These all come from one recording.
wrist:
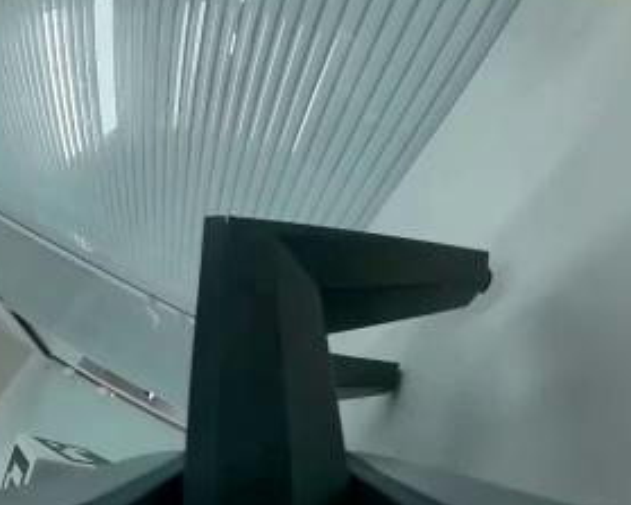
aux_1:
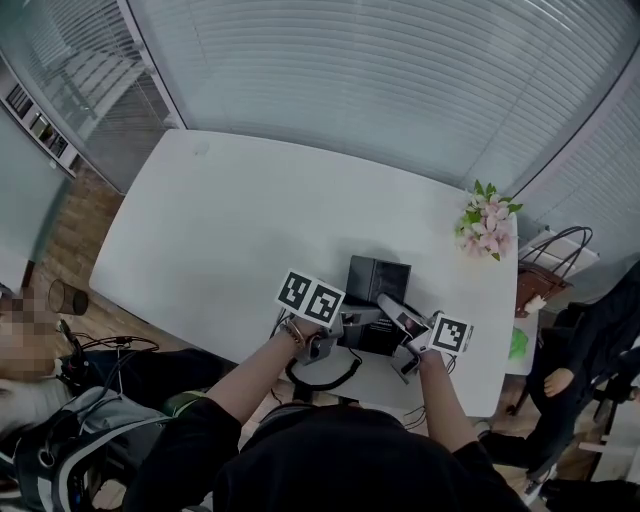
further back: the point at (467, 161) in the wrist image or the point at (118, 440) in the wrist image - the point at (118, 440) in the wrist image
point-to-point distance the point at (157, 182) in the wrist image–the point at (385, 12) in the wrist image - 0.446 meters
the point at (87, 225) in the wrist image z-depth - 0.700 meters
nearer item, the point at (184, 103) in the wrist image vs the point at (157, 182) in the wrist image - the point at (184, 103) in the wrist image
